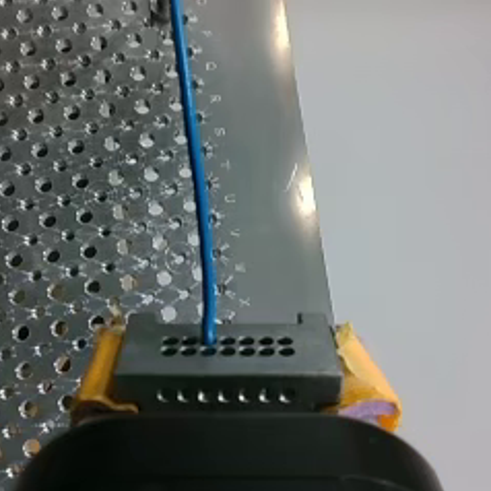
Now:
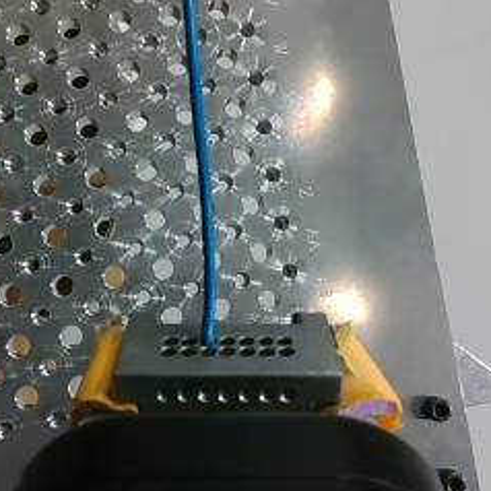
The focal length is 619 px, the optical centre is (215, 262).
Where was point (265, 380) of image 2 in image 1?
on the gripper
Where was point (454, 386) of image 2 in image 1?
out of view
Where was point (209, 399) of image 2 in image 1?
on the gripper
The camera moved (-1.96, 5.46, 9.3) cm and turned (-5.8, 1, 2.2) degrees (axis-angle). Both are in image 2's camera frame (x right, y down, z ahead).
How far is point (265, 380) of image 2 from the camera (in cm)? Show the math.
Same point in image 1: it moves with the camera, so can't triangulate
Depth by eye ≈ 10.7 cm
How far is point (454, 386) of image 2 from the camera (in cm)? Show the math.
Same point in image 1: out of view, so can't triangulate
Depth by eye ≈ 25.8 cm
